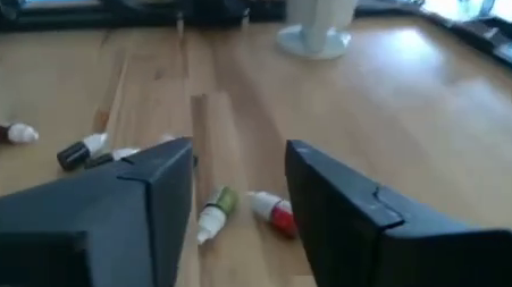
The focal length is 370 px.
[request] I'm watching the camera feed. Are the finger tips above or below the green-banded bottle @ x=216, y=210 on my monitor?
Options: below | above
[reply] above
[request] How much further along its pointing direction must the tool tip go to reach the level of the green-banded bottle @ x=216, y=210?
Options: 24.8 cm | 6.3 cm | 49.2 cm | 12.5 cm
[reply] 12.5 cm
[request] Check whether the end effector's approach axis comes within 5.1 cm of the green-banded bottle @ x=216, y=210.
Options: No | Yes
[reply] No
